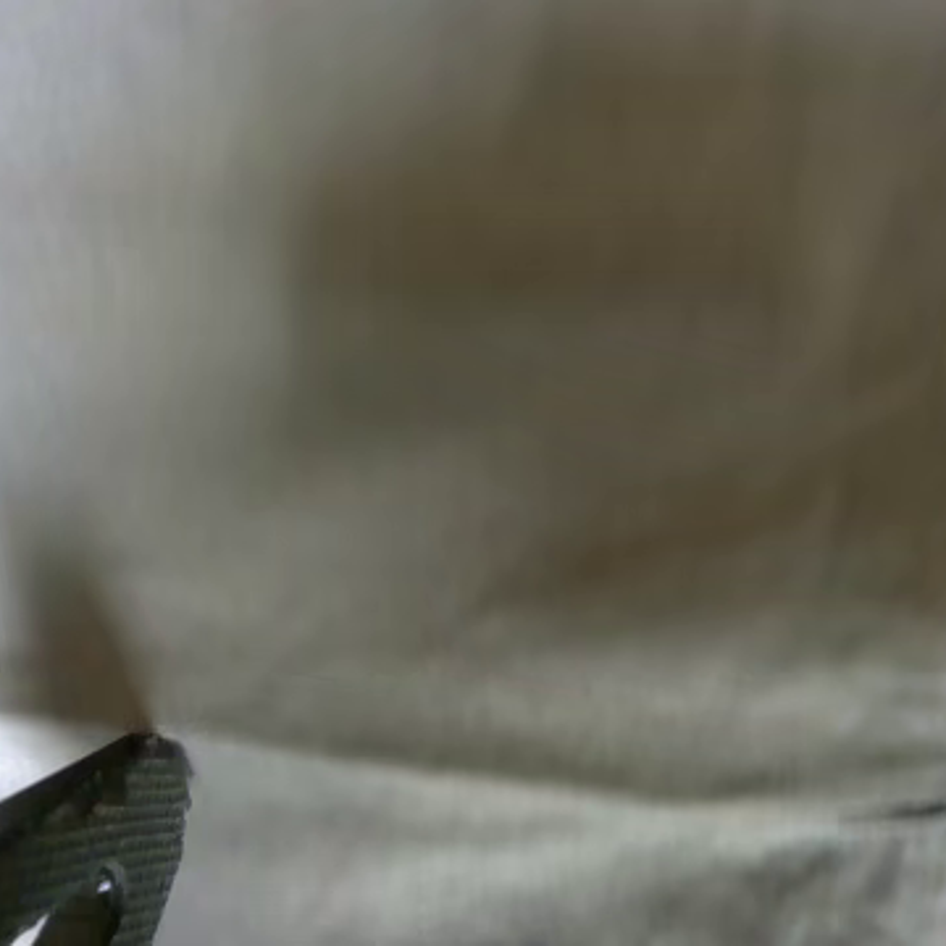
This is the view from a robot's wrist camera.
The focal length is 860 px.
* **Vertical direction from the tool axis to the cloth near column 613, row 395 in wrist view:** up
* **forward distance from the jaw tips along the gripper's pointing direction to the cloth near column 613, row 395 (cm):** 0.7
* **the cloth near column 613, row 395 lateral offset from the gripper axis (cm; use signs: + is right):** 0.4
